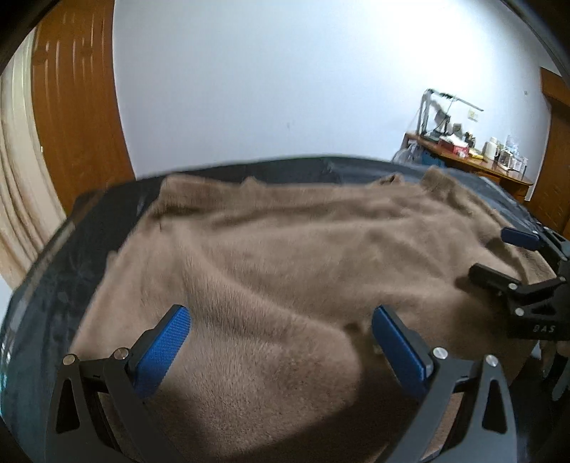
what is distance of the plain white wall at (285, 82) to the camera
112.1 centimeters

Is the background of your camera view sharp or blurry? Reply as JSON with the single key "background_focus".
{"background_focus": "blurry"}

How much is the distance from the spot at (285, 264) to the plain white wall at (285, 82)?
140.8 centimeters

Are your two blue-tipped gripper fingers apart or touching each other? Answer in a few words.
Apart, not touching

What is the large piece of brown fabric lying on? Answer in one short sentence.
The brown fabric is lying on a dark, black-looking surface.

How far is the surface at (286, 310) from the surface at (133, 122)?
178.9 centimeters

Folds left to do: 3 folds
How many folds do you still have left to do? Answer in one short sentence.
I have 3 folds left to do.

